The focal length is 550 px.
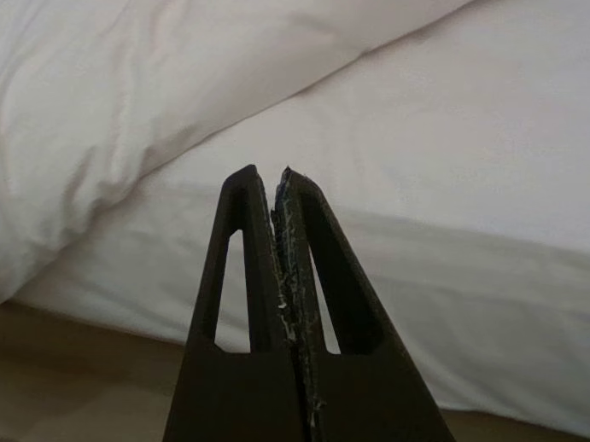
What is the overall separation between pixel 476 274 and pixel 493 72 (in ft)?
0.836

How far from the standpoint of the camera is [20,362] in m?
1.002

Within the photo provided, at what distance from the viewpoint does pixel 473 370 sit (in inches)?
21.87

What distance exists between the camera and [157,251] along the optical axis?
578 millimetres

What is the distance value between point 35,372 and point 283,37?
800 mm

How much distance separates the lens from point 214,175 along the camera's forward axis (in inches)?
20.90

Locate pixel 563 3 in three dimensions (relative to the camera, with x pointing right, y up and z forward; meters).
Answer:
(0.344, 0.281, 0.739)

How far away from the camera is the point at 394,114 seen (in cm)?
57.0

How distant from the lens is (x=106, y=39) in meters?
0.557

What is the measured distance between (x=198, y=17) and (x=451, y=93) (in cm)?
27.8

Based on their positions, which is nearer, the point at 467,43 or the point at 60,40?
the point at 60,40

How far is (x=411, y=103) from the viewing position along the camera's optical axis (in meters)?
0.584

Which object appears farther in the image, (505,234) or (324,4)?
(324,4)

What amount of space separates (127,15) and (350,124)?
26.9cm

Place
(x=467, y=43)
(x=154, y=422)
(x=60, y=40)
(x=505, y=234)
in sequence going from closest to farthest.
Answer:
1. (x=505, y=234)
2. (x=60, y=40)
3. (x=467, y=43)
4. (x=154, y=422)

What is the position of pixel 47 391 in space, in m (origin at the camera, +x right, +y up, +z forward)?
(-0.457, -0.314, 0.968)

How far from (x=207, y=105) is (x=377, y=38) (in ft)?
0.733

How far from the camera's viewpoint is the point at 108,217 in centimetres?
56.9

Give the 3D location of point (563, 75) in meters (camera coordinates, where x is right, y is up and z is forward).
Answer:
(0.281, 0.155, 0.609)

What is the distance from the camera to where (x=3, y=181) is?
20.52 inches

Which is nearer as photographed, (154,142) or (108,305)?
(154,142)

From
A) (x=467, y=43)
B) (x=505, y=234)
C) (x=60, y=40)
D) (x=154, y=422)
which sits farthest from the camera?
(x=154, y=422)

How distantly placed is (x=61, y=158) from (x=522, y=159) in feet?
1.424
